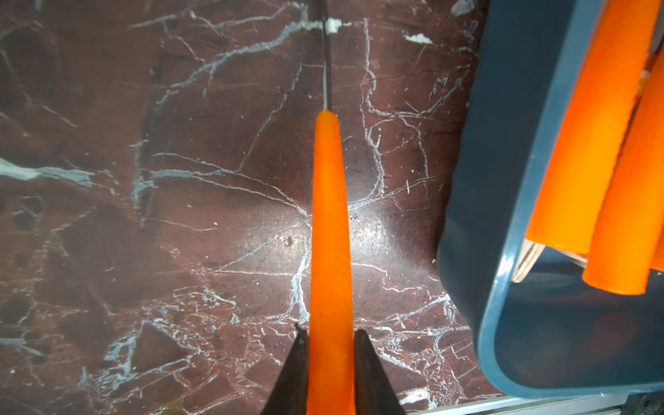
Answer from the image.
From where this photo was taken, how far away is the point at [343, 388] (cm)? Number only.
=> 8
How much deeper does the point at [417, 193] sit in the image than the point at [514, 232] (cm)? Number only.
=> 7
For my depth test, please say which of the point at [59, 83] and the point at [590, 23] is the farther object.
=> point at [59, 83]
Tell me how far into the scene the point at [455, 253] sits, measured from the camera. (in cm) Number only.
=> 13
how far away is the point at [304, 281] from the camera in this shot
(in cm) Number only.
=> 17
